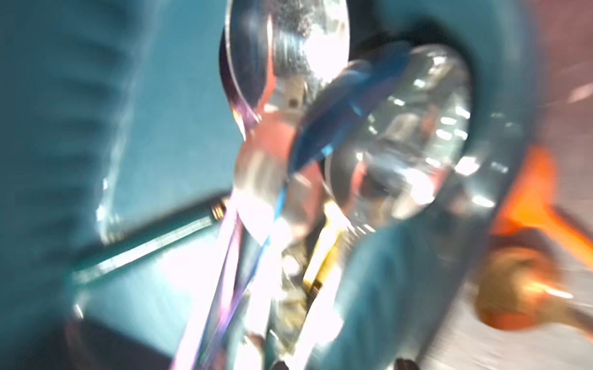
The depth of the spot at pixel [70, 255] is 17.7 centimeters.
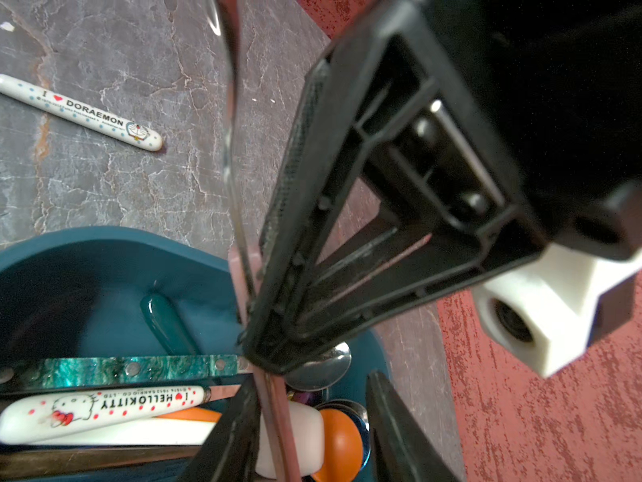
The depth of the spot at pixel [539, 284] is 10.1 centimeters.
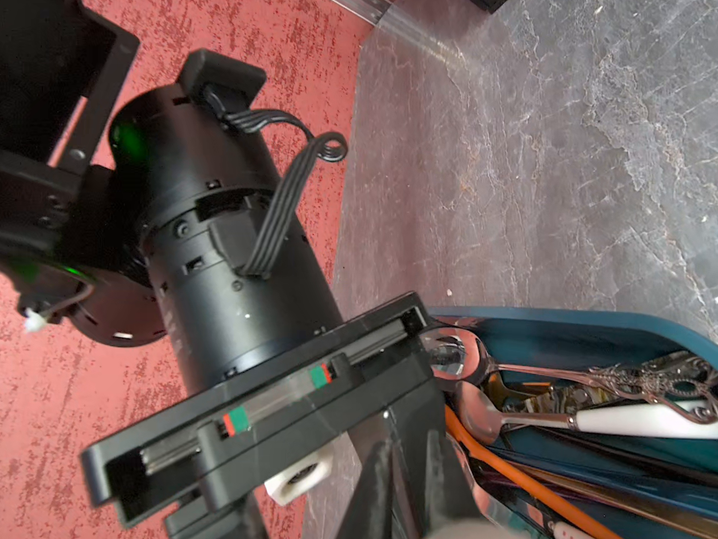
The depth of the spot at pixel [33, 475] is 44.7 centimeters.
